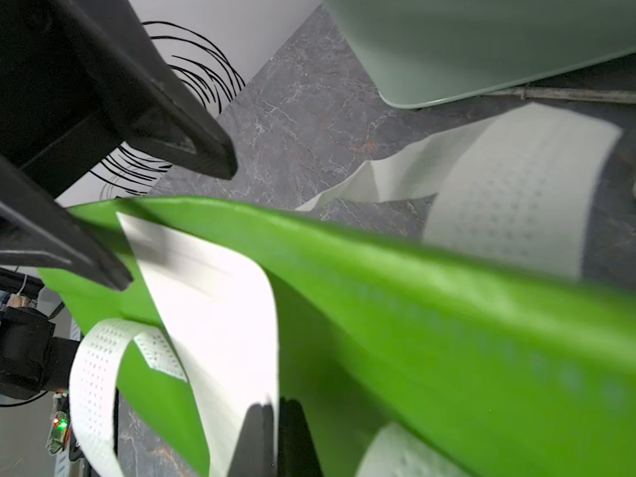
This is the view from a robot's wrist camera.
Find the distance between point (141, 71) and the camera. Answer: About 97 millimeters.
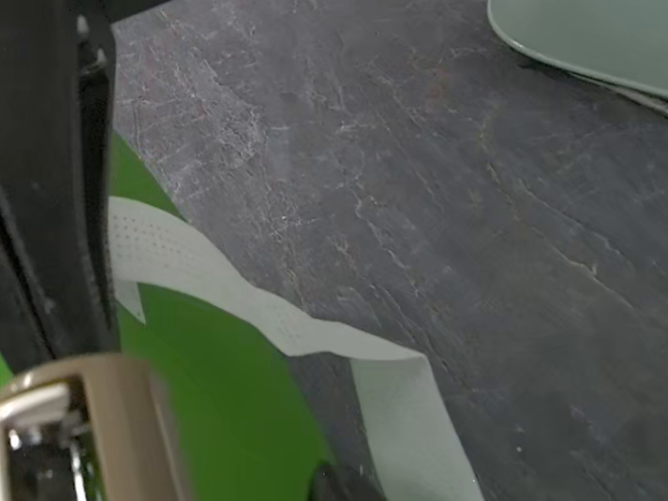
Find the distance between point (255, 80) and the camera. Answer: About 460 millimeters.
